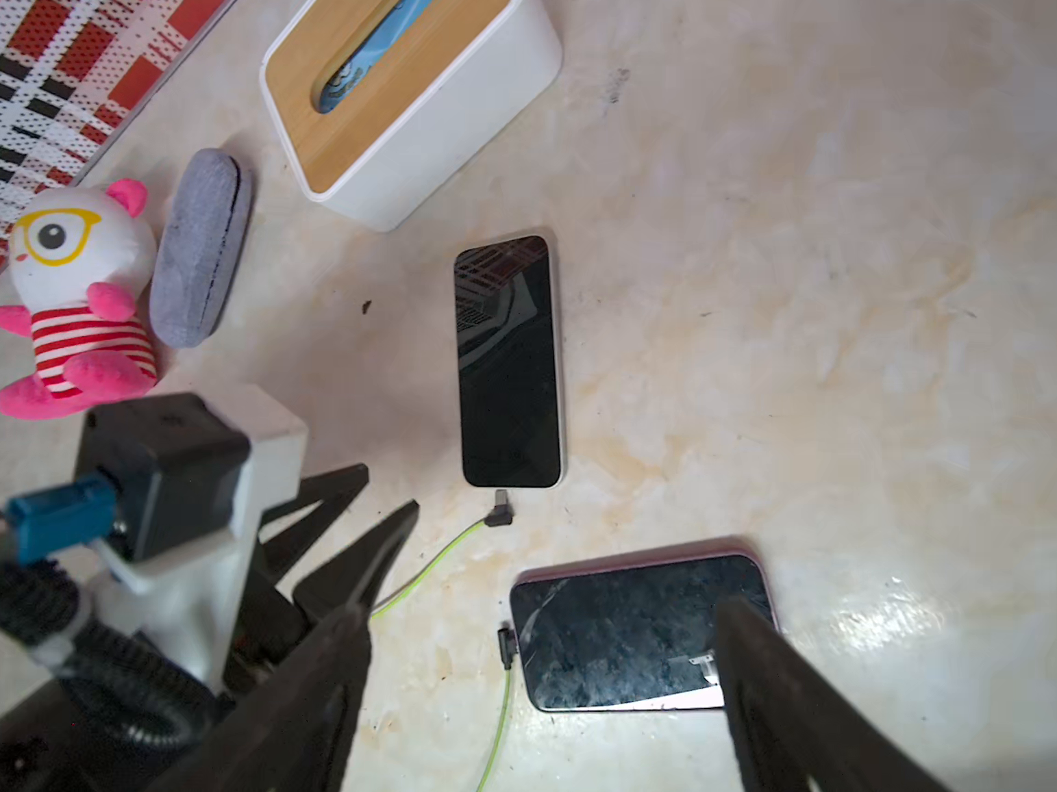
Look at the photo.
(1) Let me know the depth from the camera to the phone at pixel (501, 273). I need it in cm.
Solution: ~30.1 cm
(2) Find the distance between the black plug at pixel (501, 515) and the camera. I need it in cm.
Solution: ~29.5 cm
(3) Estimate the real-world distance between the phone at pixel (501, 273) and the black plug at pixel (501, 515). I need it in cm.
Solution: ~14.6 cm
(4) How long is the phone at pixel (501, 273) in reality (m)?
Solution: ~0.148 m
